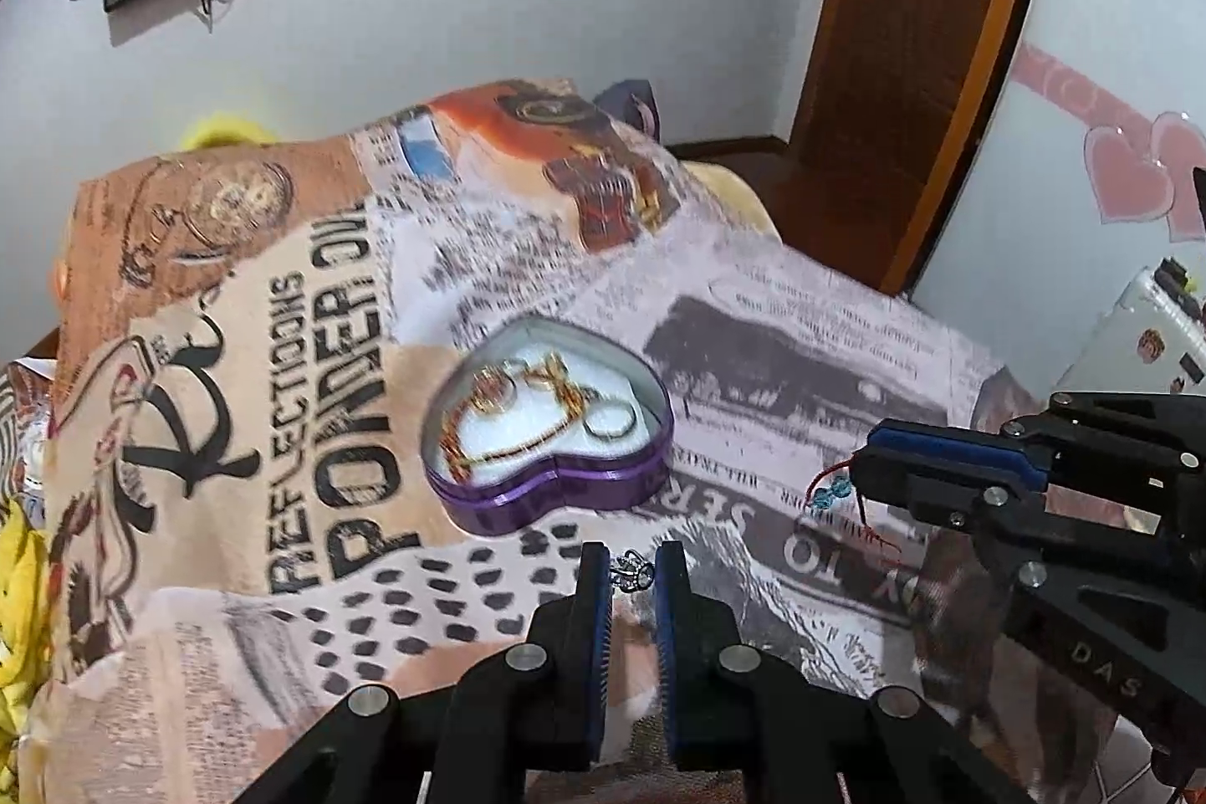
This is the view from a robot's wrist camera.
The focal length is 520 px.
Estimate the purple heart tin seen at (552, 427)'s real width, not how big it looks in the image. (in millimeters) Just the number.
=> 101
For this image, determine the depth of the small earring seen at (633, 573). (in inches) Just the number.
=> 7.3
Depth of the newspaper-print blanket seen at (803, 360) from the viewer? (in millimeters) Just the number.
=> 263
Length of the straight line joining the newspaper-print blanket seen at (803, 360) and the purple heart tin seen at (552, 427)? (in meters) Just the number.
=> 0.140
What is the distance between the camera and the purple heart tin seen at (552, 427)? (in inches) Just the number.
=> 8.0
